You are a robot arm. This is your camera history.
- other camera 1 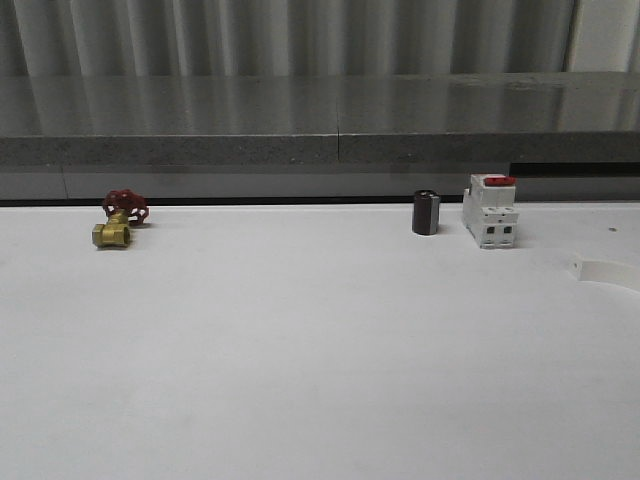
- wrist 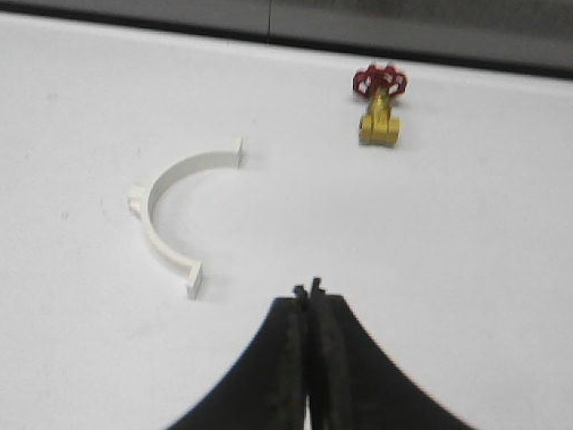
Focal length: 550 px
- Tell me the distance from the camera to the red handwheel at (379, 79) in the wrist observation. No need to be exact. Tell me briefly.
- Roughly 52 cm from the viewpoint.
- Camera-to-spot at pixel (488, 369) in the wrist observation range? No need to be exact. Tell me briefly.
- It's 39 cm away.
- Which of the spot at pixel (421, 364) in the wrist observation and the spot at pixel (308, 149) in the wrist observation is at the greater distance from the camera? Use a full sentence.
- The spot at pixel (308, 149) in the wrist observation is the farther one.
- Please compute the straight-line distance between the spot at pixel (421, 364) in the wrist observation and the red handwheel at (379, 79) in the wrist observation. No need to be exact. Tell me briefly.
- Approximately 26 cm.
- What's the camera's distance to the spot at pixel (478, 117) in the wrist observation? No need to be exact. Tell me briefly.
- About 54 cm.
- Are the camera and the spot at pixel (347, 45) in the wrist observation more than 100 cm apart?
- No
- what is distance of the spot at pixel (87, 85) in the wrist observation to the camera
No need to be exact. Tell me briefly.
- I'd say 53 cm.
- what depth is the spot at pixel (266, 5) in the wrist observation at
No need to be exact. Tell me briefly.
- Roughly 56 cm.
